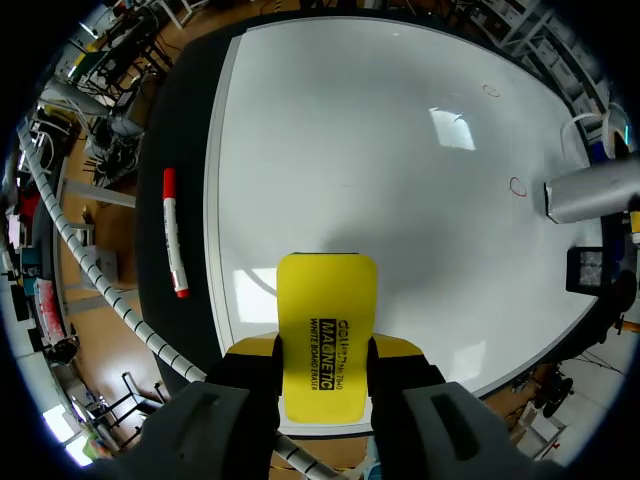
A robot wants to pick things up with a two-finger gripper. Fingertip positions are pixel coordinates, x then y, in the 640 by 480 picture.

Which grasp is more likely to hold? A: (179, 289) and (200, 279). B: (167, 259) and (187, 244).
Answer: B

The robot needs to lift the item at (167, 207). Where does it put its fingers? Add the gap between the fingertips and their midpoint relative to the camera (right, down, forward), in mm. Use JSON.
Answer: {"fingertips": [[163, 234], [185, 225]], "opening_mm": 36, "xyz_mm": [-163, -16, 184]}

